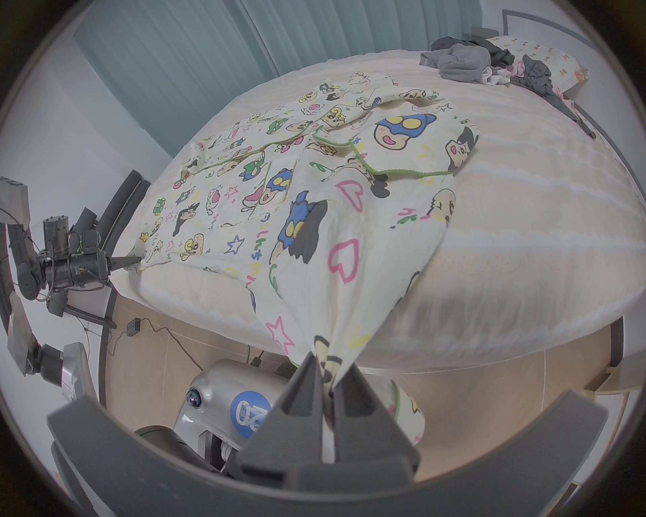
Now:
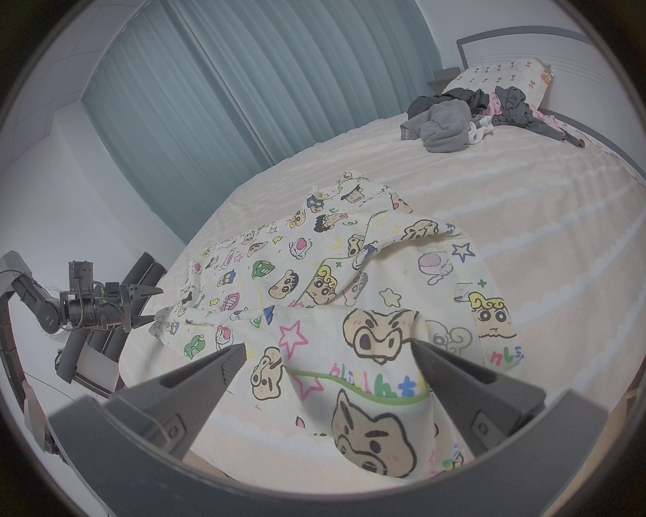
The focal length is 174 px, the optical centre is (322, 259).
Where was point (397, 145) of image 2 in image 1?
[414, 67]
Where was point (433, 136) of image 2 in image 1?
[449, 65]
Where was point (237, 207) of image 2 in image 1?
[238, 107]
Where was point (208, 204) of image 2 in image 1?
[202, 116]
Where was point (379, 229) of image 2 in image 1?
[381, 93]
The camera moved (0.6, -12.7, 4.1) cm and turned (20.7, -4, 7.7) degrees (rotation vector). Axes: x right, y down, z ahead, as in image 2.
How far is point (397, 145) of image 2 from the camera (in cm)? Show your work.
In image 1: (414, 67)
Lens distortion: too large to triangulate
Estimated depth: about 43.2 cm
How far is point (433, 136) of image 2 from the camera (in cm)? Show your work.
In image 1: (449, 65)
Lens distortion: too large to triangulate
Estimated depth: about 30.3 cm
